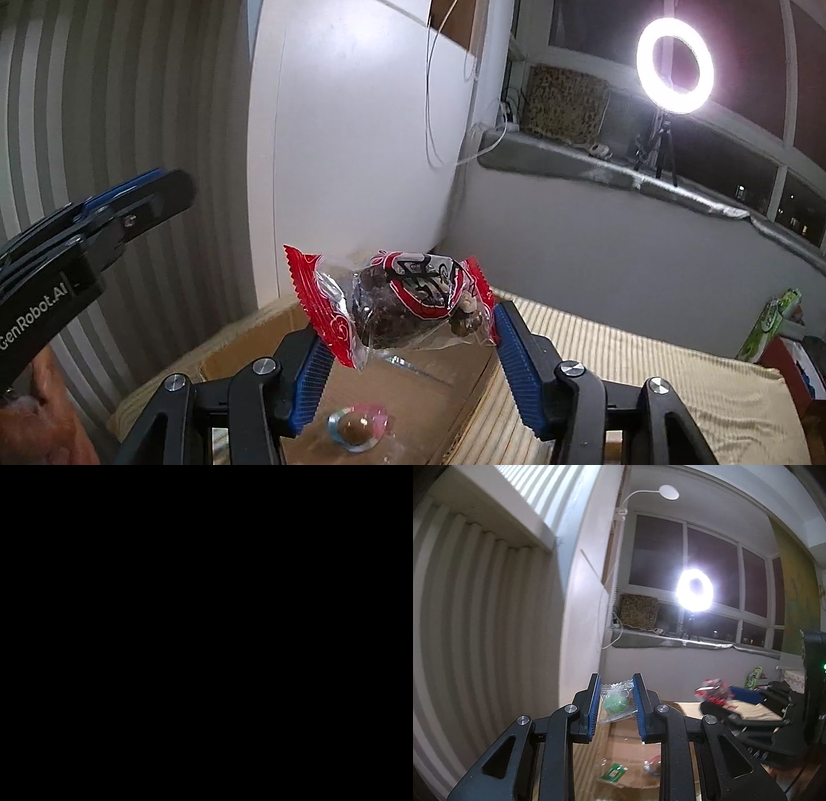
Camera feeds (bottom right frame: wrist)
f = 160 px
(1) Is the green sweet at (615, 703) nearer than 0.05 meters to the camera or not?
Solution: no
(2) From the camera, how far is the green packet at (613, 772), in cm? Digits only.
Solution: 17.9
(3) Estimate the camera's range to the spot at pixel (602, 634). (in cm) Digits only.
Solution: 82.5
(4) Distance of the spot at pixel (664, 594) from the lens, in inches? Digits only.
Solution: 62.3
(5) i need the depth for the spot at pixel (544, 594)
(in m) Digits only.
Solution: 0.238
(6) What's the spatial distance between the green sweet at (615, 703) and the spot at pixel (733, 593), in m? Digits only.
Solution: 2.138
